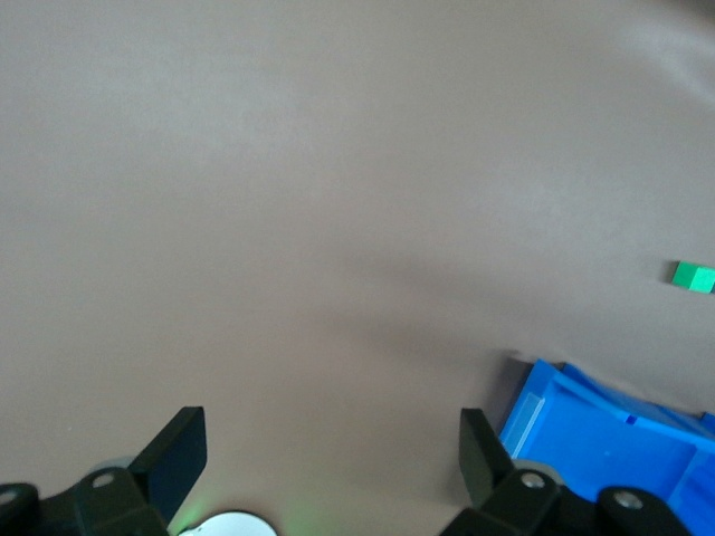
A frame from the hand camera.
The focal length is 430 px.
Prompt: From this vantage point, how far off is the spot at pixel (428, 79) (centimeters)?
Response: 57.9 cm

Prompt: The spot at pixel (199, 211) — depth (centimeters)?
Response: 59.6 cm

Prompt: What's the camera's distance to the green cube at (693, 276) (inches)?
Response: 24.6 in

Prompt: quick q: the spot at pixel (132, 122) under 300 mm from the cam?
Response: no

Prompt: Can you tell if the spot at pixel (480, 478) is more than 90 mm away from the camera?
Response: yes

